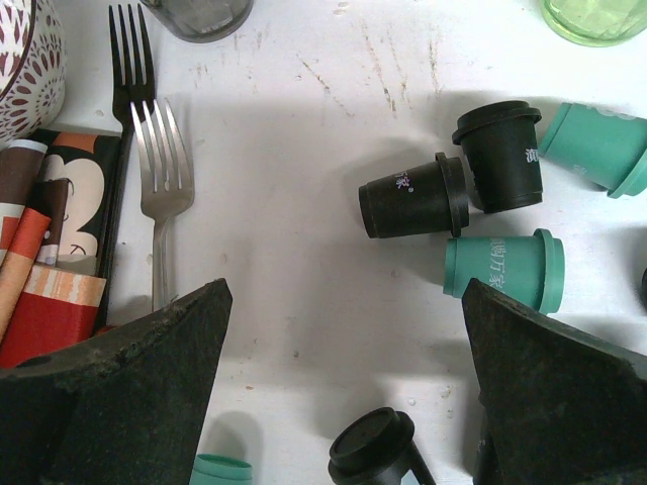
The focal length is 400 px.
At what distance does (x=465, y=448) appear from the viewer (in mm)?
161

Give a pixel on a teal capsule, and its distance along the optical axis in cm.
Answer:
(503,268), 14.9 cm

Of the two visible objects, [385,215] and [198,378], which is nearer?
[198,378]

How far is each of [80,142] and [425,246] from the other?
7.04 inches

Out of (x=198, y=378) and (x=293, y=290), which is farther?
(x=293, y=290)

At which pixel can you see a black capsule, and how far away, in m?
(414, 195), 0.159 m

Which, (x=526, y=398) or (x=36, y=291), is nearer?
(x=526, y=398)

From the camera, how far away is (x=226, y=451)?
16.9 centimetres

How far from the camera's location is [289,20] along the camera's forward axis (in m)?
0.22

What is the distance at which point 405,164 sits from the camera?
0.19m

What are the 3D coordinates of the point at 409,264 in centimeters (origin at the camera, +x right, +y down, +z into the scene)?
(3.9, 0.9, 18.1)

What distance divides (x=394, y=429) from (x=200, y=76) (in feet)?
0.65

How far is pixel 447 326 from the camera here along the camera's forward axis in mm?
173

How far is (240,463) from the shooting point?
160 mm

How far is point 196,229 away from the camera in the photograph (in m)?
0.20

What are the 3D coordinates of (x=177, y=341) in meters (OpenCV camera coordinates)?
(-0.038, 0.025, 0.103)

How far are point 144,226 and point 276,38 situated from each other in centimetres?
12.5

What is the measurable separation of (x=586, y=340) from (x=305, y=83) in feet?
0.58

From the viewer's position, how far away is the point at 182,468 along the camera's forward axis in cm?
10.5
